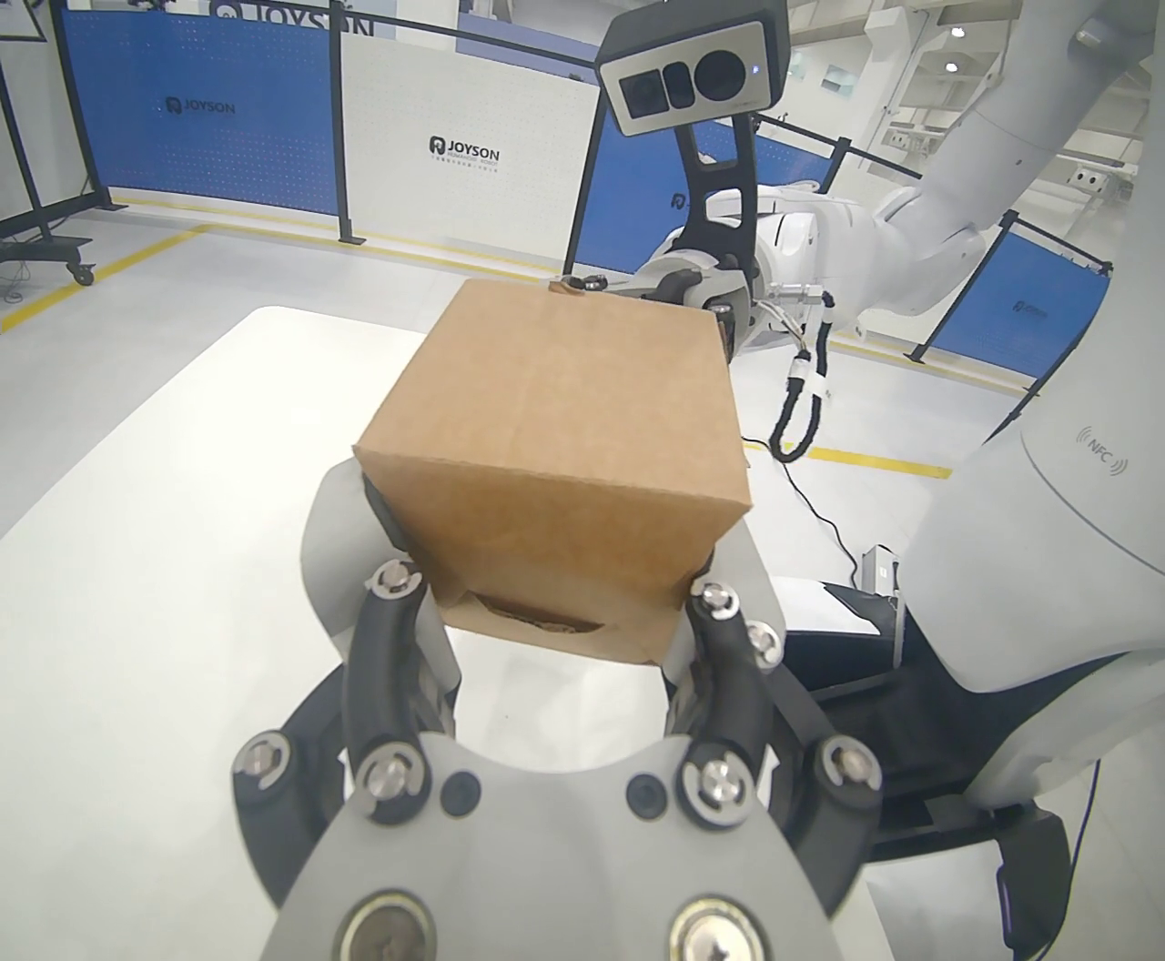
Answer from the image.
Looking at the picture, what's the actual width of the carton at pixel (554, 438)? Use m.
around 0.076 meters
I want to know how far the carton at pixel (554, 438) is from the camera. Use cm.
around 8.7 centimeters
